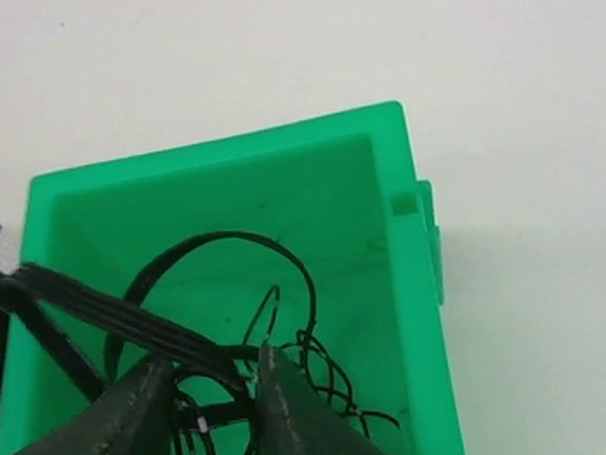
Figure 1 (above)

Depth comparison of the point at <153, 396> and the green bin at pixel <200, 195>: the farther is the green bin at pixel <200, 195>.
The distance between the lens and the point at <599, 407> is 22.4 cm.
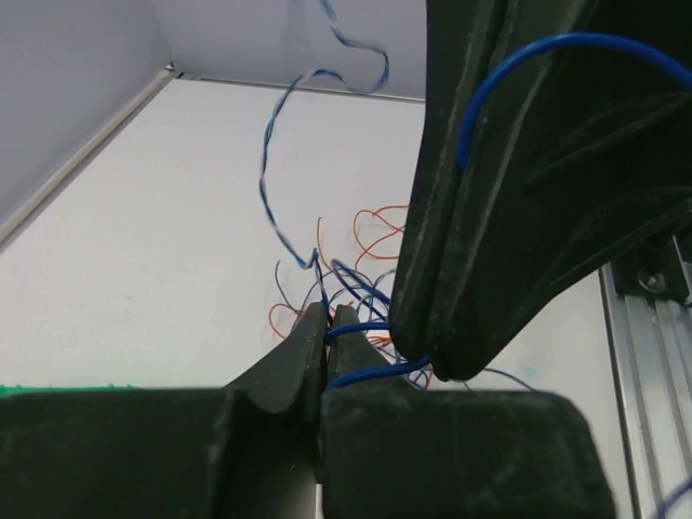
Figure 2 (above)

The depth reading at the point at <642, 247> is 47.9 cm.
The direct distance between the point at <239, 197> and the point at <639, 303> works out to 48.9 cm.
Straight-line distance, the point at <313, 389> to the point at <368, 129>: 62.6 cm.
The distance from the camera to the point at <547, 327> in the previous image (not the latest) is 24.0 cm.
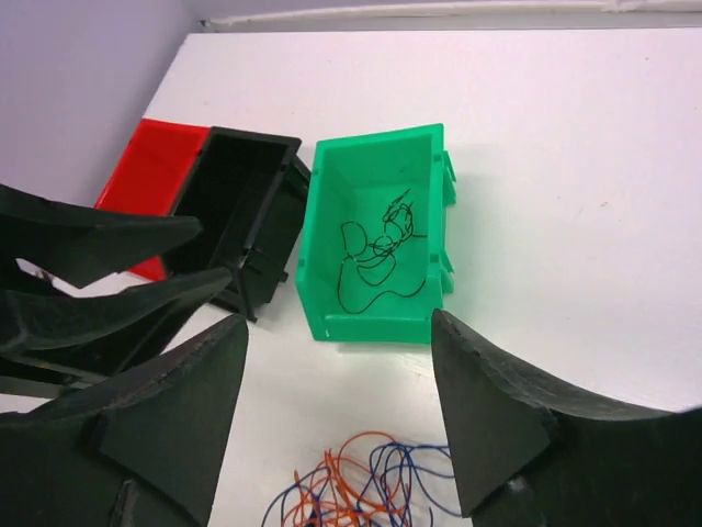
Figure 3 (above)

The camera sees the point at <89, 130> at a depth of 62.5 cm.
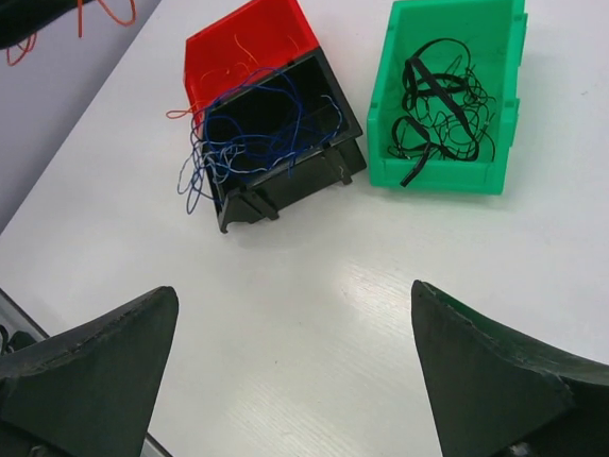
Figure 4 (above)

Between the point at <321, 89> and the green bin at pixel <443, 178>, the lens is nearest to the green bin at pixel <443, 178>.
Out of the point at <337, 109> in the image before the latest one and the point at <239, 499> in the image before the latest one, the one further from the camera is the point at <337, 109> in the image before the latest one.
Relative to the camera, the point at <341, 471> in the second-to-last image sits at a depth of 36.9 cm.
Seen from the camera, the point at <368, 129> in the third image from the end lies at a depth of 65.5 cm.
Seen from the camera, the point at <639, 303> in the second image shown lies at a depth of 44.6 cm.
